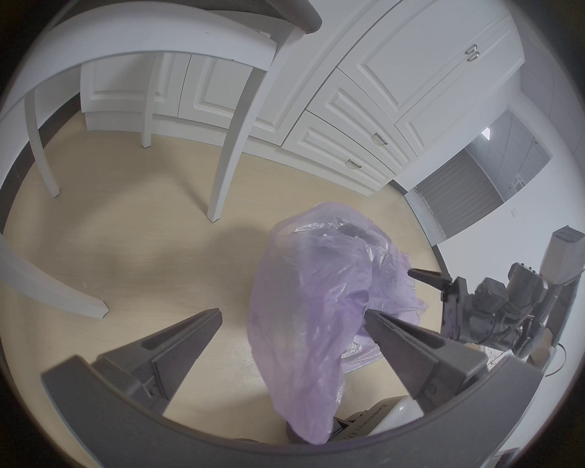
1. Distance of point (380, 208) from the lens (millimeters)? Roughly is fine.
1152mm
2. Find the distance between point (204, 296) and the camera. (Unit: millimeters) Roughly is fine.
291mm
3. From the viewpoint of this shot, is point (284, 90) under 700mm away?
yes
